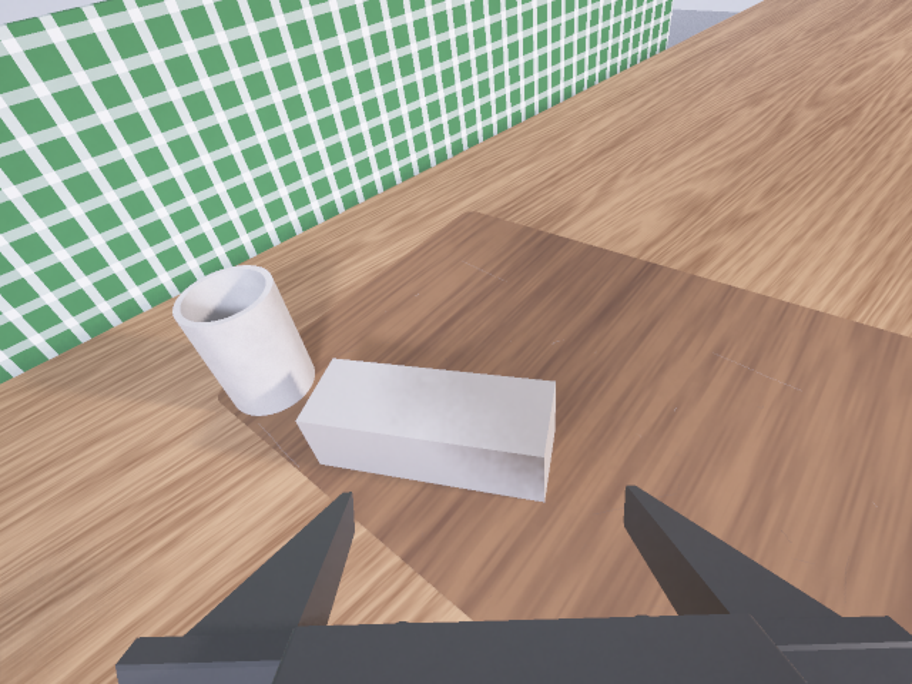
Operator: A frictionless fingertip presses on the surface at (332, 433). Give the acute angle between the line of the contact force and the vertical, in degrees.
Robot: 89
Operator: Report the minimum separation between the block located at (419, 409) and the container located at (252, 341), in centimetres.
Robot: 3.3
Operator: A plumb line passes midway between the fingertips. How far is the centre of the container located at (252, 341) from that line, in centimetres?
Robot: 21.5
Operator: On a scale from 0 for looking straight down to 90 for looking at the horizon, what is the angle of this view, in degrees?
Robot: 47
